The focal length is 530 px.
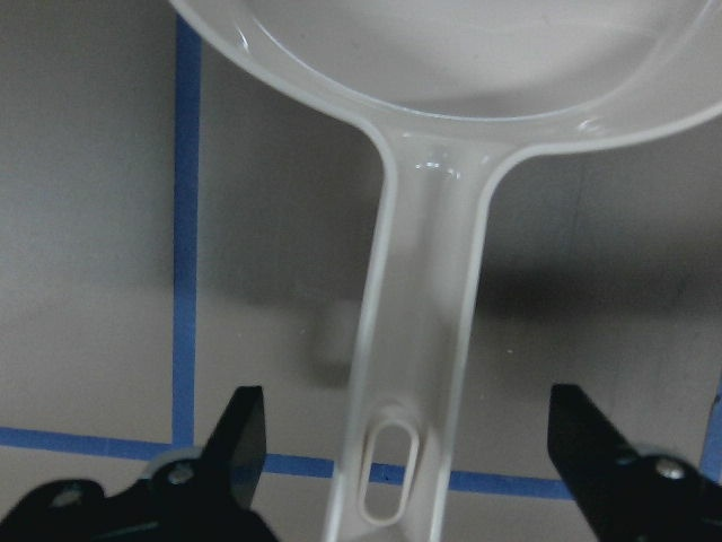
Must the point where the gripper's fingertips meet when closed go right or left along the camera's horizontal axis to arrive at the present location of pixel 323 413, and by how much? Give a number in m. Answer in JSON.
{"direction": "left", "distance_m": 0.032}

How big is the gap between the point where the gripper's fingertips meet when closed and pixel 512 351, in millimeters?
84

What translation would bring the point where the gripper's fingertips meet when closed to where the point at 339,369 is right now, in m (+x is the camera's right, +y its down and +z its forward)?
(-0.025, 0.005, 0.071)

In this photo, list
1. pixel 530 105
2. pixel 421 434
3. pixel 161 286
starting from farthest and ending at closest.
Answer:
pixel 161 286 > pixel 530 105 > pixel 421 434

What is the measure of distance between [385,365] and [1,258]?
0.178 m

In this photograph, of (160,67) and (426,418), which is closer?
(426,418)

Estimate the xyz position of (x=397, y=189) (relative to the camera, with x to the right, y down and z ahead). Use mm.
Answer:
(8, -23, 151)

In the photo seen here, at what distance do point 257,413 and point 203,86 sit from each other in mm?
136

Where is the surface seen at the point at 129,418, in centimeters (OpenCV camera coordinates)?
(-10.9, 6.7, 23.7)

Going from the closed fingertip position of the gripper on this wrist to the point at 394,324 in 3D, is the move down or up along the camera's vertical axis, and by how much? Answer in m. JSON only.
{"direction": "up", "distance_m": 0.022}

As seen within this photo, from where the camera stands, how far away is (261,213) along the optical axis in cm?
21.7

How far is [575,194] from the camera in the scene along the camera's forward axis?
0.698 feet

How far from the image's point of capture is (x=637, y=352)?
22.5cm

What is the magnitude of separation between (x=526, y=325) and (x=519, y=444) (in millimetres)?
55

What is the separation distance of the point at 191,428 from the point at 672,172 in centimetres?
23.2

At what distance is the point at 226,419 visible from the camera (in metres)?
0.125

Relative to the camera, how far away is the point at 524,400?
0.231 m

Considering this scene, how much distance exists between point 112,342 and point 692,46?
26.1 centimetres

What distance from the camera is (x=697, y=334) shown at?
8.78 inches

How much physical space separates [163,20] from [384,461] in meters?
0.206

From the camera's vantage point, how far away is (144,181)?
0.216m

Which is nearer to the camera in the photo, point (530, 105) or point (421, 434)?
point (421, 434)

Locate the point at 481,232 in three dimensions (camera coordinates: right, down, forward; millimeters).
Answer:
(33, -11, 156)

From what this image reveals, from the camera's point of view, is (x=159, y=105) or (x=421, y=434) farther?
(x=159, y=105)

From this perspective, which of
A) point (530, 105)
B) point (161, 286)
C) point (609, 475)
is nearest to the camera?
point (609, 475)

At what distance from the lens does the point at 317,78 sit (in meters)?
0.199

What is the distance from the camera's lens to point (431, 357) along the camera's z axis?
161mm
